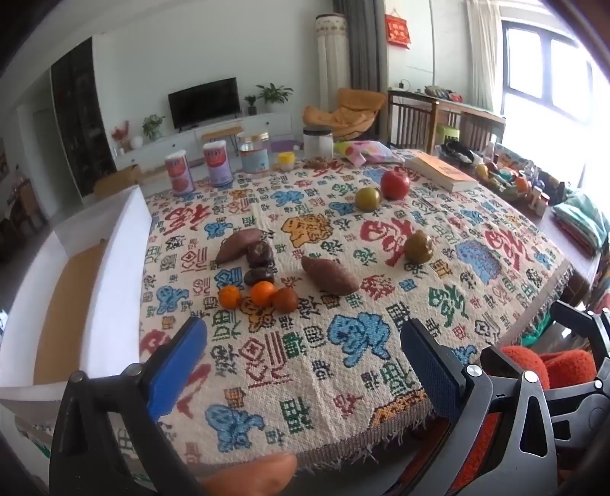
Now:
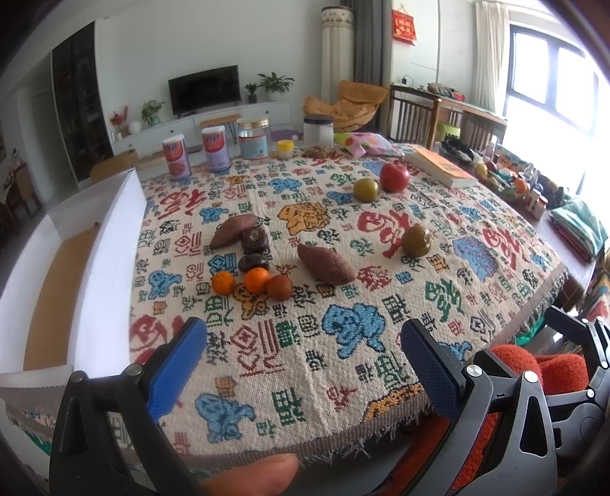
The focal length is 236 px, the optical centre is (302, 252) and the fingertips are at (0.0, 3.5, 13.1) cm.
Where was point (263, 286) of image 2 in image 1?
[269, 299]
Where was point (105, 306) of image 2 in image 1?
[114, 322]
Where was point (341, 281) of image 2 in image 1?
[345, 291]
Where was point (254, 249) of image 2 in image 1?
[259, 263]
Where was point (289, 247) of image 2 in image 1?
[293, 259]
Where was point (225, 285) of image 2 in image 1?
[231, 299]
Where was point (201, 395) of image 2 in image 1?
[211, 406]
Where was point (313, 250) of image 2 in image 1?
[317, 262]
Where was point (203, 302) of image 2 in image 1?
[211, 316]
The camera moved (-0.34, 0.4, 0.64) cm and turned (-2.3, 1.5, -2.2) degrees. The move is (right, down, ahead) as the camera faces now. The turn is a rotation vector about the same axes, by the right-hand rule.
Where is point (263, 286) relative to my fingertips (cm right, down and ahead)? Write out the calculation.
Match in image 1: (269, 299)
Lens distortion: small
Without the rotation = (269, 299) rotated by (2.3, -1.5, 2.2) degrees = (261, 288)
Disparity in x = 261 - 263 = -2 px, too small to triangulate
Estimated depth: about 28.4 cm
Right of the camera = (x - centre x) * depth / focal length = (263 - 302) * 28.4 / 236 = -4.7 cm
Down from the camera = (y - centre y) * depth / focal length = (286 - 252) * 28.4 / 236 = 4.1 cm
From the fingertips = (right, down, depth) - fingertips = (-4.7, 4.1, 28.4) - (0.0, 3.5, 13.1) = (-4.7, 0.6, 15.3) cm
If I closed now, would that point be between the fingertips? no
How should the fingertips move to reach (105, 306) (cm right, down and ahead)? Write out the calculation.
Match in image 1: (114, 322)
Lens distortion: too large to triangulate
Estimated depth: about 20.2 cm
Right of the camera: about -23.5 cm
Down from the camera: about 6.4 cm
From the fingertips = (right, down, depth) - fingertips = (-23.5, 6.4, 20.2) - (0.0, 3.5, 13.1) = (-23.5, 2.9, 7.1) cm
If I closed now, would that point be between the fingertips? no
